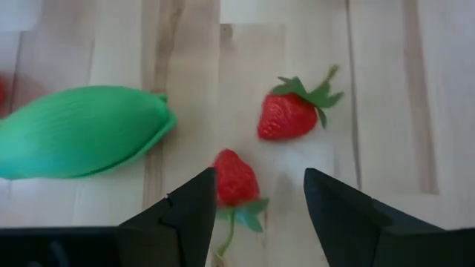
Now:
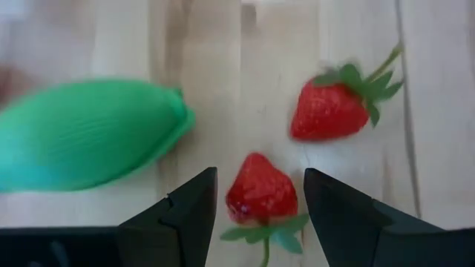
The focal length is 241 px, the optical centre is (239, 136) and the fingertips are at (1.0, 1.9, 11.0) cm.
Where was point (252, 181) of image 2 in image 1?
[221, 172]
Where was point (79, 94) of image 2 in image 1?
[81, 100]
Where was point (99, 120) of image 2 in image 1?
[97, 121]
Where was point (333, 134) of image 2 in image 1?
[289, 135]
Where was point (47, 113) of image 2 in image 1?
[53, 114]
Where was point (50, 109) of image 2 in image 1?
[56, 111]
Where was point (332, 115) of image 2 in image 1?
[286, 119]
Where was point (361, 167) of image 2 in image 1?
[314, 163]
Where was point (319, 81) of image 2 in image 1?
[276, 90]
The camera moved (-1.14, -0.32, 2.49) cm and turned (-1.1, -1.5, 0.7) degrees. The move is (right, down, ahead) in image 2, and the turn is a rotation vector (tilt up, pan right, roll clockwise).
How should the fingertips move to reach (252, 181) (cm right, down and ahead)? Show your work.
Same point in image 1: (221, 172)
Lens distortion: small
Corrected for the turn = (221, 172) rotated by (1.1, 1.5, -0.7) degrees = (228, 167)
Parallax in x = 228 - 252 = -24 px
Pixels from centre = 228 - 239 = -11 px
Depth = (focal length * move right - pixels from centre * move ahead) / parallax = (241 * (-1.14) - (-11) * 2.49) / (-24) = (-274.74 - (-27.39)) / (-24) = -247.35 / (-24) = 10.3 cm
Right of the camera = (x - centre x) * depth / focal length = (252 - 239) * 10.3 / 241 = 0.6 cm
Down from the camera = (y - centre y) * depth / focal length = (181 - 136) * 10.3 / 241 = 1.9 cm
From the fingertips = (right, down, depth) - fingertips = (0.6, 1.9, 10.3) - (1.0, 1.9, 11.0) = (-0.4, 0.0, -0.7) cm
If I closed now, would that point be between the fingertips? yes
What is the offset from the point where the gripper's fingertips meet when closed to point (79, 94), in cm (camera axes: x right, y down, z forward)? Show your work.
Same point in image 1: (81, 100)
Lens distortion: small
Corrected for the turn = (81, 100) rotated by (1.1, 1.5, -0.7) degrees = (89, 98)
Parallax in x = 89 - 79 = 10 px
Pixels from centre = 89 - 239 = -150 px
Depth = (focal length * move right - pixels from centre * move ahead) / parallax = (241 * (-1.14) - (-150) * 2.49) / 10 = (-274.74 - (-373.5)) / 10 = 98.76 / 10 = 9.9 cm
Right of the camera = (x - centre x) * depth / focal length = (79 - 239) * 9.9 / 241 = -6.6 cm
Down from the camera = (y - centre y) * depth / focal length = (94 - 136) * 9.9 / 241 = -1.7 cm
From the fingertips = (right, down, depth) - fingertips = (-6.6, -1.7, 9.9) - (1.0, 1.9, 11.0) = (-7.6, -3.6, -1.1) cm
If I closed now, would that point be between the fingertips? no
